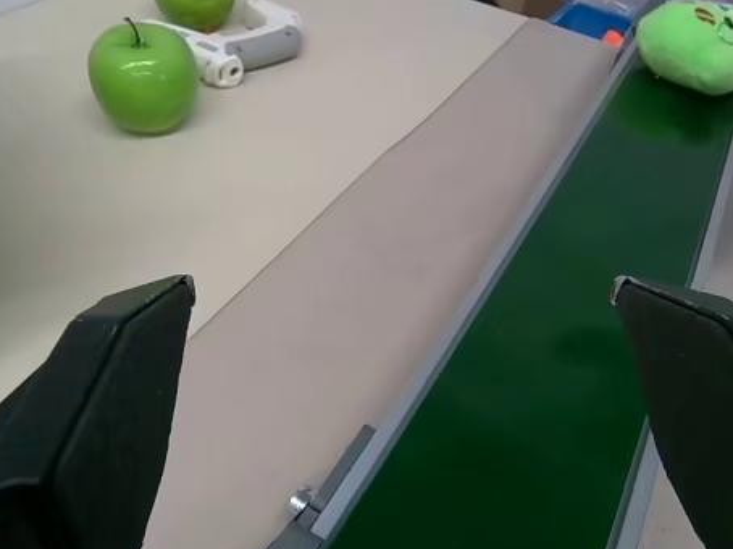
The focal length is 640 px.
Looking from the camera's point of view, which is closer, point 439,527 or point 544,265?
point 439,527

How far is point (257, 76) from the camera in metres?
0.543

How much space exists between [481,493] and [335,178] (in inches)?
11.08

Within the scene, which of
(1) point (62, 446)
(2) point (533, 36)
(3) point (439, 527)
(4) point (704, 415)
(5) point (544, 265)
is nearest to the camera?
(1) point (62, 446)

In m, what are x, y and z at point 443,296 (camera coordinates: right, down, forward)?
(0.046, 0.013, 0.387)

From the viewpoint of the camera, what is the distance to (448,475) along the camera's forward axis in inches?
9.27

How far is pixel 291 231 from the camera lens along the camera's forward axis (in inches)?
16.33

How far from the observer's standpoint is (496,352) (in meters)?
0.278

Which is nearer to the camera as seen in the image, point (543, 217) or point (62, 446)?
point (62, 446)

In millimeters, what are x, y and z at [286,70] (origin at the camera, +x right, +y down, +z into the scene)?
(-71, -180, 556)

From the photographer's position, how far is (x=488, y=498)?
0.754 feet

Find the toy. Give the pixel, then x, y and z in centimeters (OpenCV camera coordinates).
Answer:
[704,46], at (25.3, -17.2, 47.6)

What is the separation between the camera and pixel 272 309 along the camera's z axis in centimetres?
37.3

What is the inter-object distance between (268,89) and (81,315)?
0.484 metres

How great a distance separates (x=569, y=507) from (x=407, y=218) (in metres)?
0.249

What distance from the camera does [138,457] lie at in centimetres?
7.5

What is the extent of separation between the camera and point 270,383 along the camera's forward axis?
333 mm

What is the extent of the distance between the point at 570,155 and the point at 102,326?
1.232 feet
